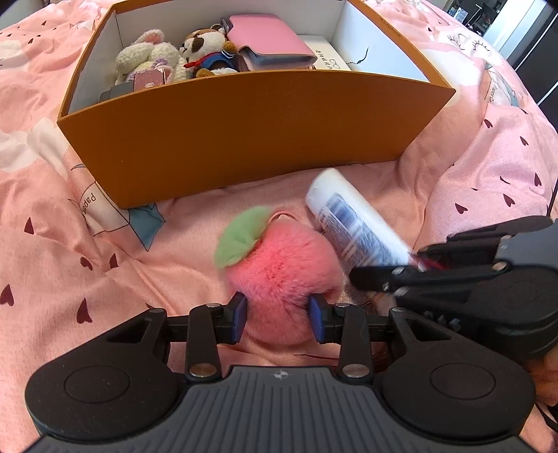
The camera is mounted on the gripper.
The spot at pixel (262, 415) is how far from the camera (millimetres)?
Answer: 46mm.
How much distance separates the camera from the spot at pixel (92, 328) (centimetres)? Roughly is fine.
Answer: It's about 10cm away.
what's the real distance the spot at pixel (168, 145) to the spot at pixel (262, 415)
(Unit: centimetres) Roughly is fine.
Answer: Best guess: 16cm.
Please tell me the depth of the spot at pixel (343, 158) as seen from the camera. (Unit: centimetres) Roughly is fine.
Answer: Around 24cm.
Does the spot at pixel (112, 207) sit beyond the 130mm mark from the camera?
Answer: yep
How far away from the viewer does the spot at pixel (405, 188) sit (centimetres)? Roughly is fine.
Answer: It's about 26cm away.
